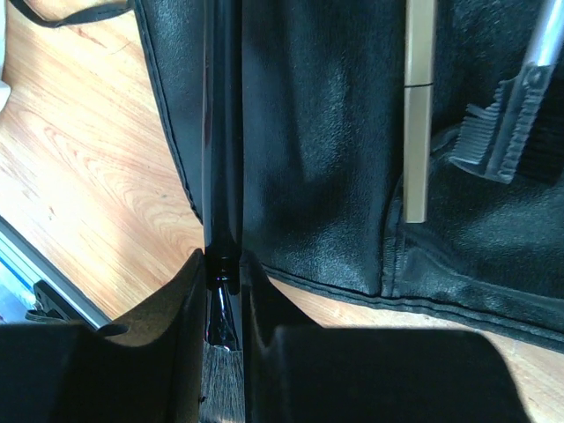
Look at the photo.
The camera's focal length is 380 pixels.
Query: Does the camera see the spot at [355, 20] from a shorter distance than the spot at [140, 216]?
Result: Yes.
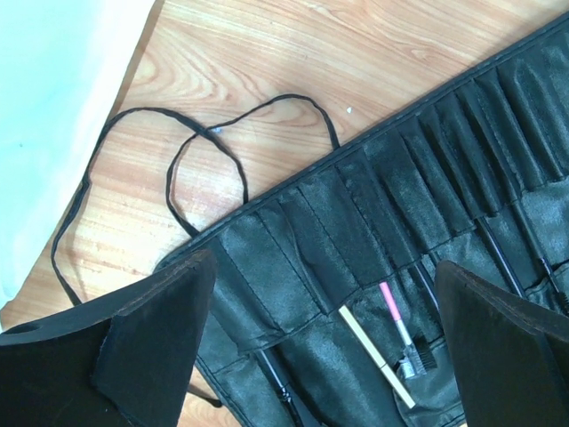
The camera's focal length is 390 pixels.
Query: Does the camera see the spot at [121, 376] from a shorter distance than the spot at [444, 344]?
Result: Yes.
